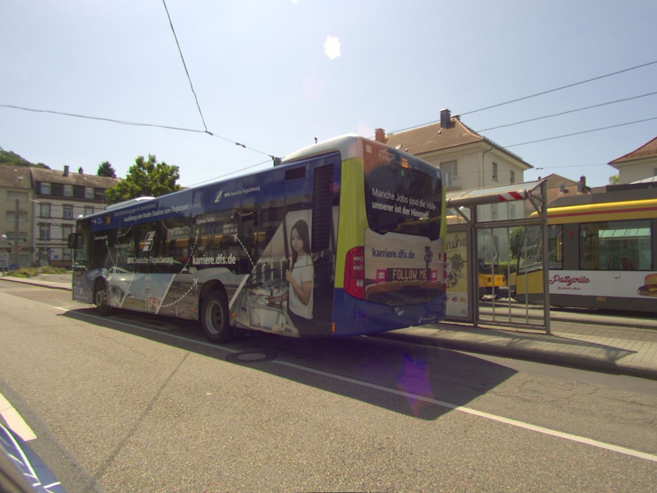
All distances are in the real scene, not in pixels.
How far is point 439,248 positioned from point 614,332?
4.71 meters

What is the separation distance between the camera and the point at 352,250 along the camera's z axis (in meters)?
5.23

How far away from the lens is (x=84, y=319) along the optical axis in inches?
426

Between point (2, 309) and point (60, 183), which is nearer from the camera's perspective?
point (2, 309)

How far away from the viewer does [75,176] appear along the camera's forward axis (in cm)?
7333

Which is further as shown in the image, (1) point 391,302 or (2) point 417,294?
(2) point 417,294

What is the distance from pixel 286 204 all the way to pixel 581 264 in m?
8.07

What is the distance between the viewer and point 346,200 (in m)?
5.29

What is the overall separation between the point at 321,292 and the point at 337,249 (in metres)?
0.61

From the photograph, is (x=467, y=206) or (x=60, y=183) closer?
(x=467, y=206)

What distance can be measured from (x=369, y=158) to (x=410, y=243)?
143 cm

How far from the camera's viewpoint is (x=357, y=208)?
5239 millimetres

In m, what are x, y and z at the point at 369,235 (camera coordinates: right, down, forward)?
(0.54, -0.14, 5.34)

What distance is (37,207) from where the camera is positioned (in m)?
65.3

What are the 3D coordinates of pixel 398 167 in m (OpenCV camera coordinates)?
(1.02, -1.11, 5.89)

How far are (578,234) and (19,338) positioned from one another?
13205 mm

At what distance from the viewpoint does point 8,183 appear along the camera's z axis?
64.2 metres

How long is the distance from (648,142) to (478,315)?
127 ft

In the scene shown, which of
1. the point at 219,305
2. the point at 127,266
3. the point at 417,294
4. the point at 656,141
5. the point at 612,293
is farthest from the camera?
the point at 656,141

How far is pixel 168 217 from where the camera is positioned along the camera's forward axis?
8781 millimetres

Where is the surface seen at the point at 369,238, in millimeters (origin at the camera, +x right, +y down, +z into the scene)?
(544, -101, 5351)

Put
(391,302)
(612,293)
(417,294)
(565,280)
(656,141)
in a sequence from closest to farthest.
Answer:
(391,302)
(417,294)
(612,293)
(565,280)
(656,141)

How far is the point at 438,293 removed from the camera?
21.4 ft
